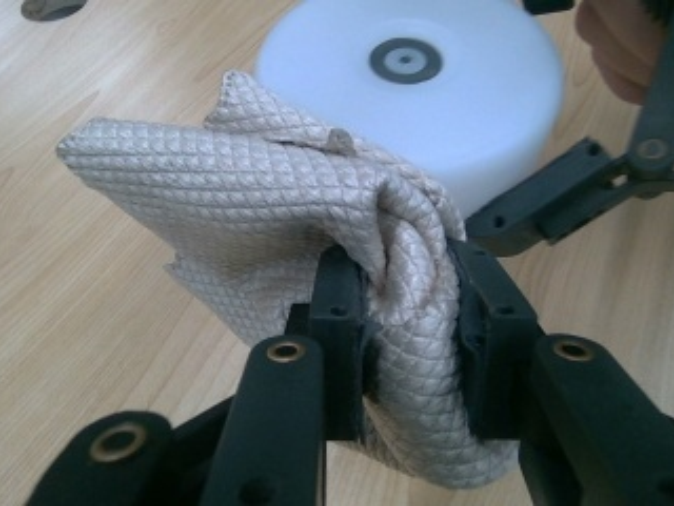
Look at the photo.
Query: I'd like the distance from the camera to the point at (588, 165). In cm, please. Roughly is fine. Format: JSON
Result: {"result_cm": 14}
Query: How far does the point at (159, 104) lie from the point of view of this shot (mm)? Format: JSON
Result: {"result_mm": 295}
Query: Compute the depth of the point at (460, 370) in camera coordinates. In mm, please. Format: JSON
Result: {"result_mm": 84}
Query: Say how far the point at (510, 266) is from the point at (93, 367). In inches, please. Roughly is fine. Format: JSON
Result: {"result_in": 8}
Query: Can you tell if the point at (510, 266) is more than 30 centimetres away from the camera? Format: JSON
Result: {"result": false}
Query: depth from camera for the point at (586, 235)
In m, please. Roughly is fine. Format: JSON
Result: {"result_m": 0.23}
